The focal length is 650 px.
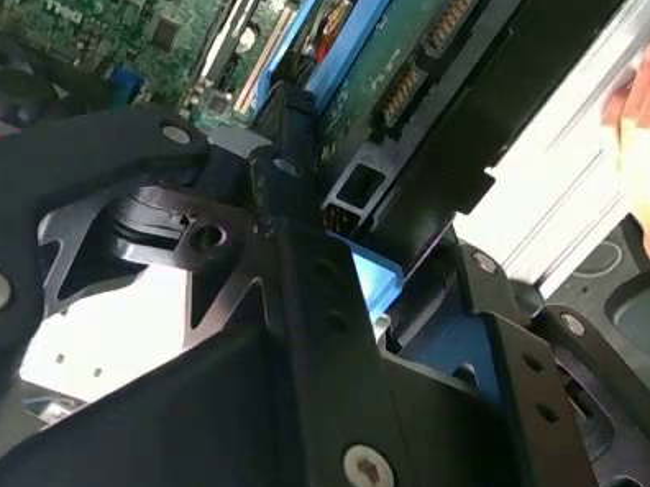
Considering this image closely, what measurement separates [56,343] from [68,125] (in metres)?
0.618

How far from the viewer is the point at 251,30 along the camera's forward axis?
1.446ft

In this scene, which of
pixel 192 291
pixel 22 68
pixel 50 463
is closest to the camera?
pixel 50 463

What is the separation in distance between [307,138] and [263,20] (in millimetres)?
333

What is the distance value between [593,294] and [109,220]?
1788 mm

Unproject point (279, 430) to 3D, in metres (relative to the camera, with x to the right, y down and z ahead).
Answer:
(-0.005, 0.020, 0.071)

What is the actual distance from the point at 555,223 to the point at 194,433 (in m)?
0.544

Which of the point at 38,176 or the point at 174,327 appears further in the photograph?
the point at 174,327

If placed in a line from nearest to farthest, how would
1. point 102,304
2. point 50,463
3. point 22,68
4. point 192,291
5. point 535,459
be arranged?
point 50,463
point 535,459
point 192,291
point 22,68
point 102,304

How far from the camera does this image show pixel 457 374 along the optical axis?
0.105 m

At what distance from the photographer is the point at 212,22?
0.434m

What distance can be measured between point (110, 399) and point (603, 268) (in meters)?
1.764

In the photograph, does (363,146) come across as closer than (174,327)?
Yes

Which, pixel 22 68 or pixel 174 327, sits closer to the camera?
pixel 22 68

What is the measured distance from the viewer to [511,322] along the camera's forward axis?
11.4 cm

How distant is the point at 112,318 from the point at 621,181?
474 millimetres

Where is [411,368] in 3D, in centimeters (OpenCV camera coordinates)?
(1.2, 1.7, 9.3)

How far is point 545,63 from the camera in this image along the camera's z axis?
107 millimetres

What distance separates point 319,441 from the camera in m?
0.066

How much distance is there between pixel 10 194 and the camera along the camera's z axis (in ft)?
0.258

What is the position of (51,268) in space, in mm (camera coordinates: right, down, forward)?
(-39, 3, 92)

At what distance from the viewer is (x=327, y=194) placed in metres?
0.122

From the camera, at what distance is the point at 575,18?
10.2cm
